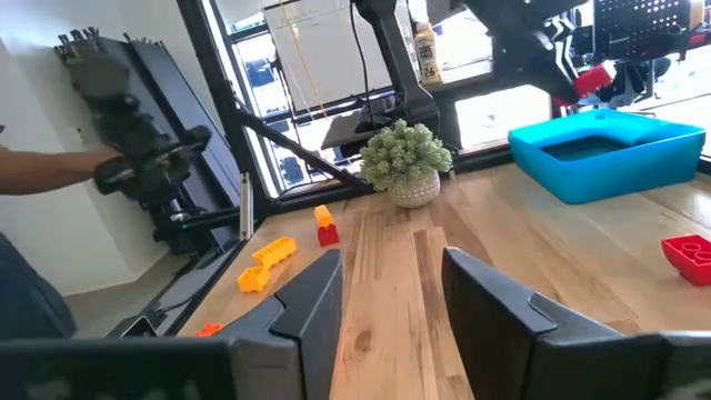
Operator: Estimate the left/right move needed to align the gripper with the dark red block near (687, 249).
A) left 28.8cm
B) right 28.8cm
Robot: B) right 28.8cm
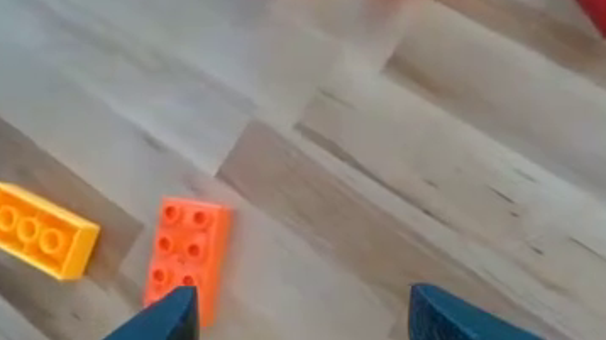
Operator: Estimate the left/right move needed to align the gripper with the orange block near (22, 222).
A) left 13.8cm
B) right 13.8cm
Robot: A) left 13.8cm
